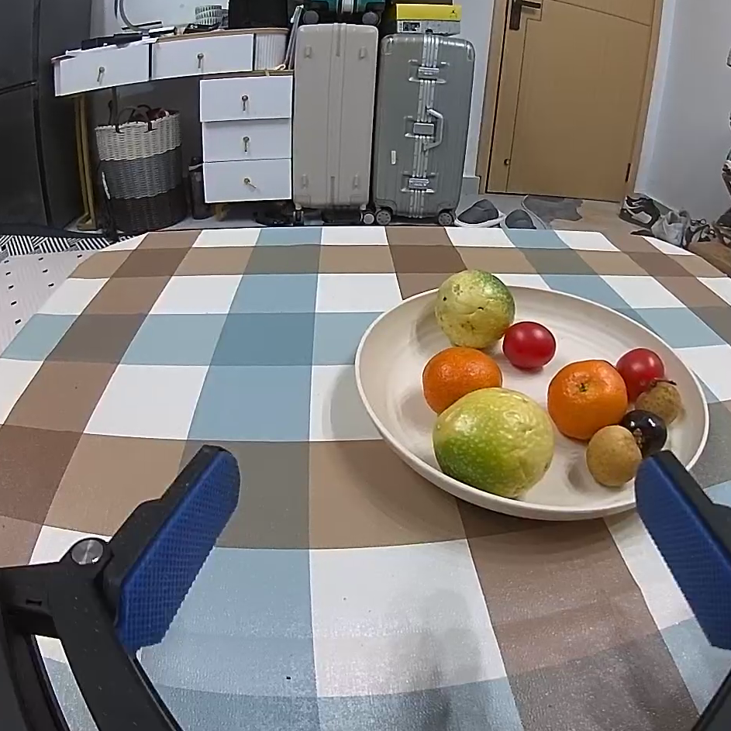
### Always grabbing the rightmost remaining item in view, which of the small round brown-speckled fruit seen at (615,454) or the green fruit seen at (494,436) gets picked second?
1: the green fruit
2: the small round brown-speckled fruit
1: the green fruit

### If you scanned the image starting at its right edge, which would you reach last, the small round brown-speckled fruit seen at (615,454) or the green fruit seen at (494,436)?
1: the green fruit
2: the small round brown-speckled fruit
1: the green fruit

